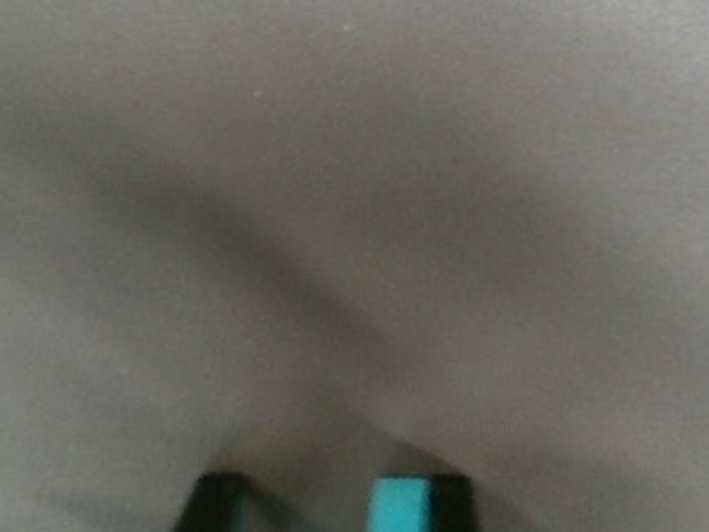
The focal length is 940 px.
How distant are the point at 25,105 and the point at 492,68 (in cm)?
6.9

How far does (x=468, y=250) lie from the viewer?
0.469ft

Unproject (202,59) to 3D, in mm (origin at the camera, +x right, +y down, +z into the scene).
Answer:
(-22, -30, 134)

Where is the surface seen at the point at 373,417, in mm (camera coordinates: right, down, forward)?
(3, 24, 154)

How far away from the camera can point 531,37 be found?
0.132 metres

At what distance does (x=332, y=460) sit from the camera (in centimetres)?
15.7

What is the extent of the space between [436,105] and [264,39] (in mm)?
27

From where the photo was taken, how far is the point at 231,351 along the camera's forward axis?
0.150 metres

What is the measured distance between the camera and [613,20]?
130 millimetres

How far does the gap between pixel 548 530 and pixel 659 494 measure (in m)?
0.019

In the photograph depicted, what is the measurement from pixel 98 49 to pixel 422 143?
4.9 centimetres

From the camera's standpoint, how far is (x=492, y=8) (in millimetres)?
130

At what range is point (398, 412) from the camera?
153mm

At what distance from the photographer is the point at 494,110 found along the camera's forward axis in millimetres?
135

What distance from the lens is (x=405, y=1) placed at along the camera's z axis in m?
0.130

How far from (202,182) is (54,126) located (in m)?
0.023

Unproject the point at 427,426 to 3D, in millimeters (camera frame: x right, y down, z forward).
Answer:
(12, 26, 154)
